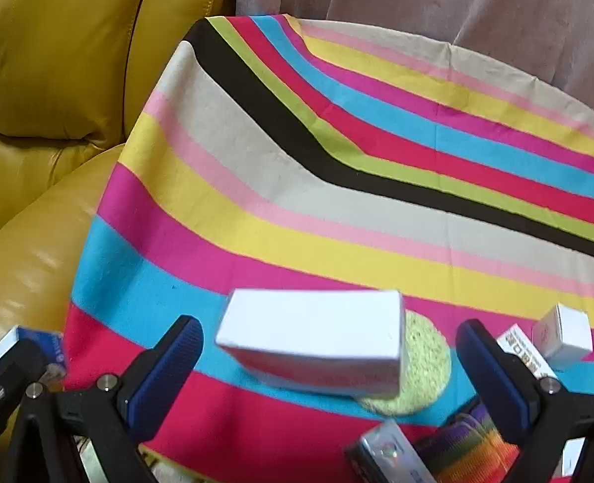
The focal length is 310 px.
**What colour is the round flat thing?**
Pale green

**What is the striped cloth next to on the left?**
The striped cloth is next to a yellow leather seat.

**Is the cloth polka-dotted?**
No, it's striped.

**Which has the larger depth value, the green round coaster at (425, 367) or the larger white box at (316, 340)?**
green round coaster

